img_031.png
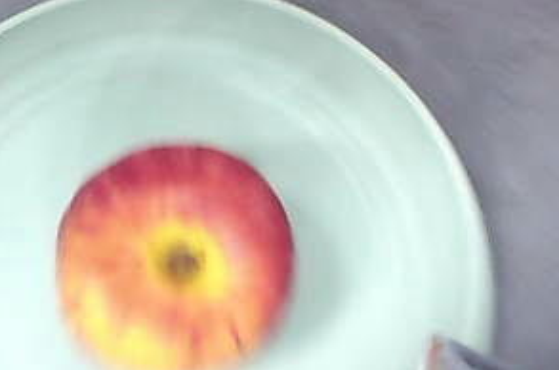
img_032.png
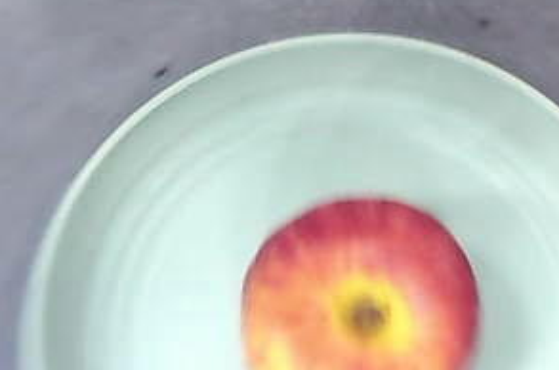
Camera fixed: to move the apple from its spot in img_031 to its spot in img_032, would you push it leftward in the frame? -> No
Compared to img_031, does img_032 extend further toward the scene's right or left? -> Left
